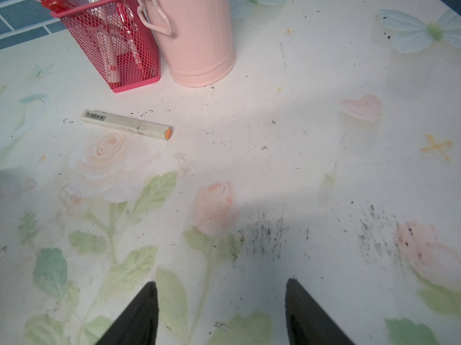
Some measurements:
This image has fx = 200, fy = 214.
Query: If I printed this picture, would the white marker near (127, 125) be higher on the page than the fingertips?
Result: yes
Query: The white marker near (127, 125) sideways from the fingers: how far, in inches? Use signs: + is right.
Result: -4
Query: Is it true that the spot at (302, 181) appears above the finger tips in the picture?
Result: yes
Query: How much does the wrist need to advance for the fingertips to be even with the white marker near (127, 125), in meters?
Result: 0.18
